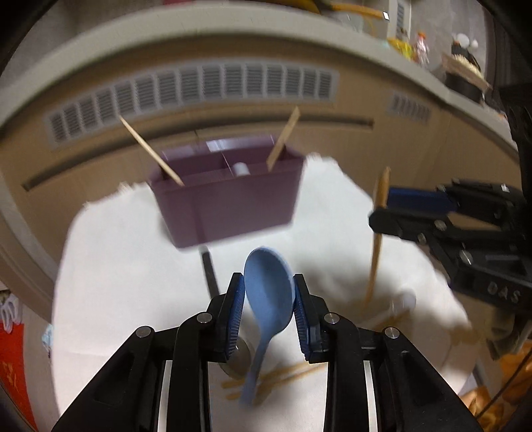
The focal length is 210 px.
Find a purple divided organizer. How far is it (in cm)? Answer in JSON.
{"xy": [216, 204], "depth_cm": 23.0}
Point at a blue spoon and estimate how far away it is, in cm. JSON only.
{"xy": [268, 279], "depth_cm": 10.8}
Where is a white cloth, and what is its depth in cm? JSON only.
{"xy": [124, 278], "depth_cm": 21.7}
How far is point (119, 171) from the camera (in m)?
0.308
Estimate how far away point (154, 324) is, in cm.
18.2
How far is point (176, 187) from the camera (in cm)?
19.5
